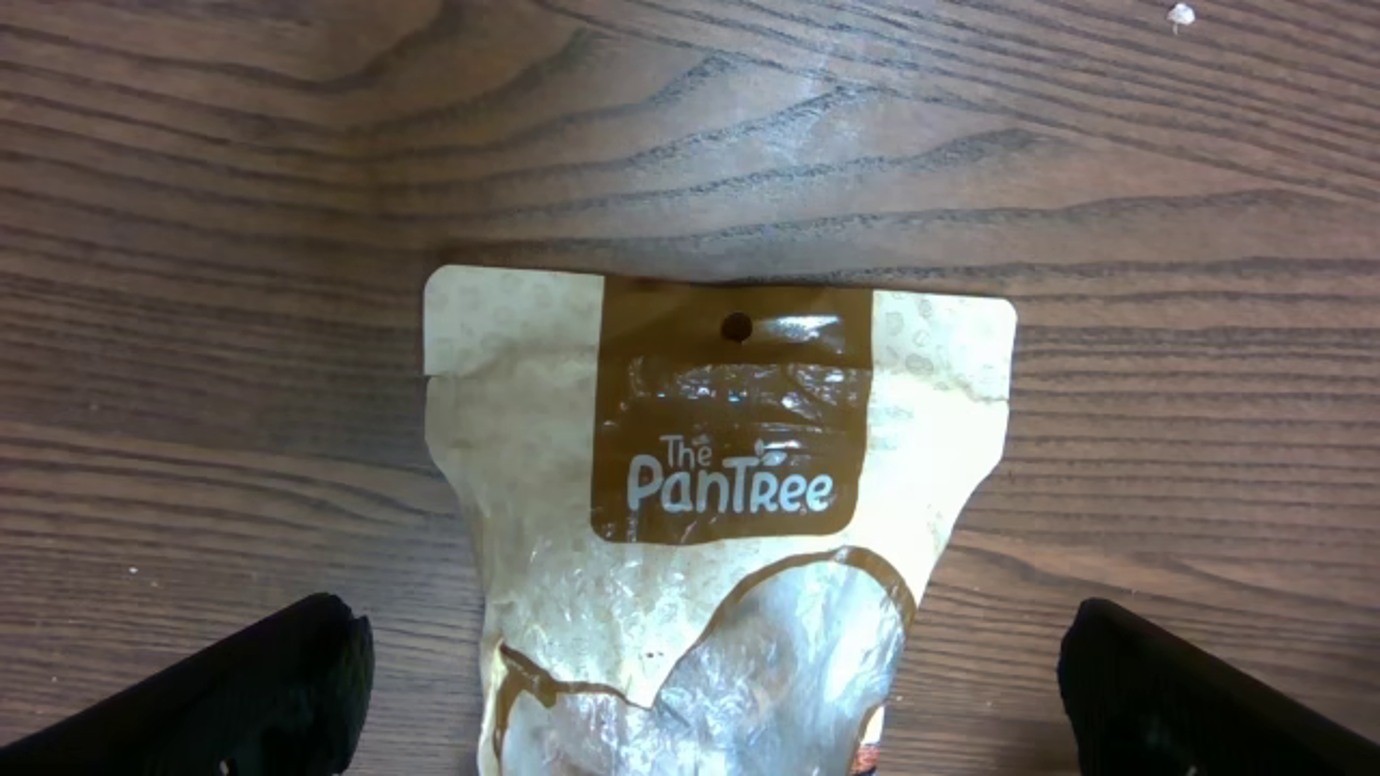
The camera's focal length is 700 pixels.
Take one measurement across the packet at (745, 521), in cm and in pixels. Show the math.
True size ≈ 13.5 cm
Endpoints: (471, 521), (954, 521)
Size in pixels = 954 - 471 = 483 px
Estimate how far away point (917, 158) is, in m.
0.183
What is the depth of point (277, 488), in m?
0.196
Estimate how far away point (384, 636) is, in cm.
21.6
